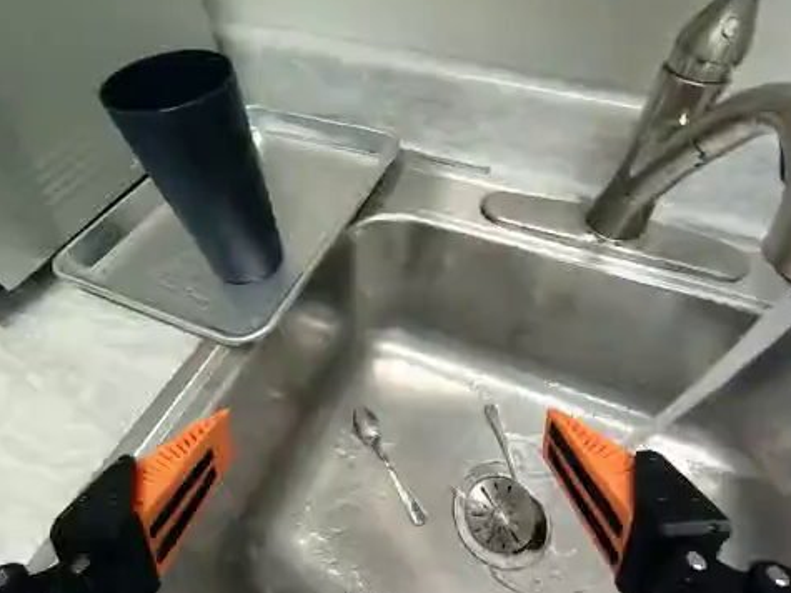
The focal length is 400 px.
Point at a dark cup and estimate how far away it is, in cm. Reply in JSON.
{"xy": [223, 202], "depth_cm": 30.1}
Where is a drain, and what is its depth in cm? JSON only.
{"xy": [505, 527], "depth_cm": 45.9}
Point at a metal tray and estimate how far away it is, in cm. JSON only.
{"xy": [134, 257], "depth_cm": 38.9}
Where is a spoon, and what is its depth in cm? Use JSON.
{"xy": [363, 420], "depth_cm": 51.2}
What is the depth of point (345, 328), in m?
0.493
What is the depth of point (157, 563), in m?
0.125
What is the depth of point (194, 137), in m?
0.255
